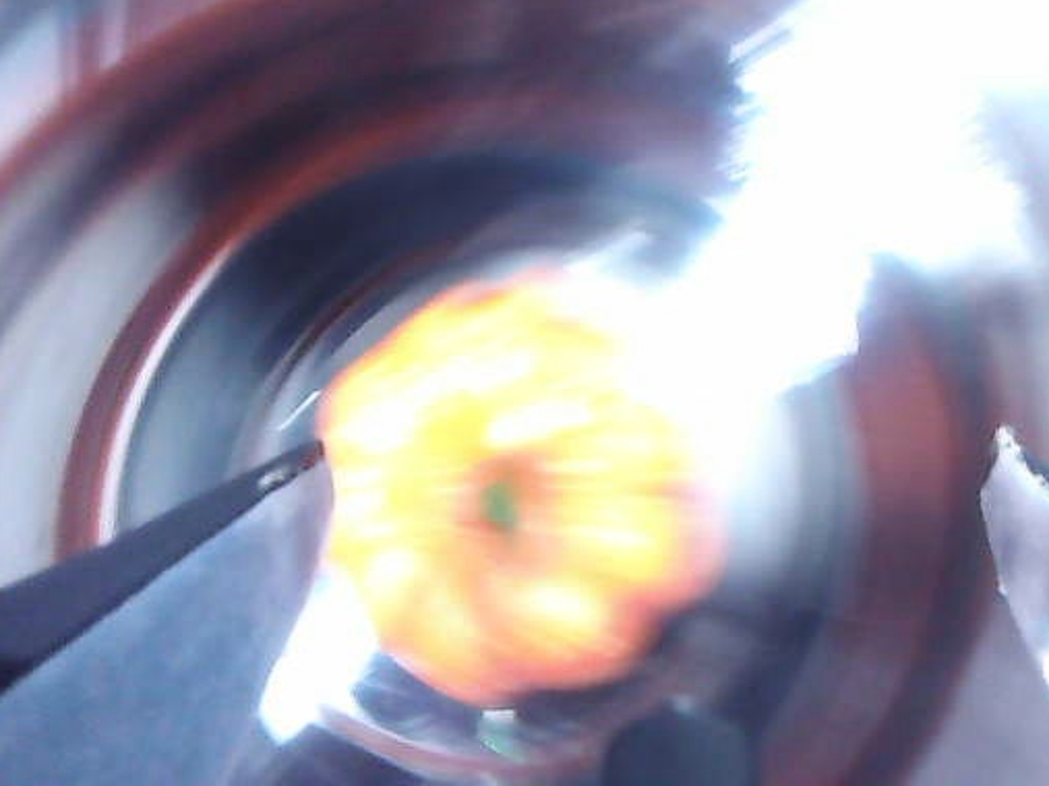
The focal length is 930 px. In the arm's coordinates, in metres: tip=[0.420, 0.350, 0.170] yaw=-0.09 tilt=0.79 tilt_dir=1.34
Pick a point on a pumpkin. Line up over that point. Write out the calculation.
Pumpkin: at (512, 485)
Spot straight below the gripper: (625, 517)
Error right in the image ≈ -0.020 m
Error up in the image ≈ 0.004 m
Image right, in the arm's axes = (cos(yaw), sin(yaw)) = (cos(-0.09), sin(-0.09)) = (0.996, -0.090)
Image up, in the arm's axes = (-sin(yaw), cos(yaw)) = (0.090, 0.996)
Move = error right · image right + error up · image up = -0.020 · (0.996, -0.090) + 0.004 · (0.090, 0.996) = (-0.020, 0.006) m
New position = tip + move = (0.420, 0.350) + (-0.020, 0.006) = (0.400, 0.356) m
Distance to move = √((-0.020)² + 0.006²) = 0.021 m
Lined up to begin with (within 0.02 m)? 0.021 ≥ 0.02, so no
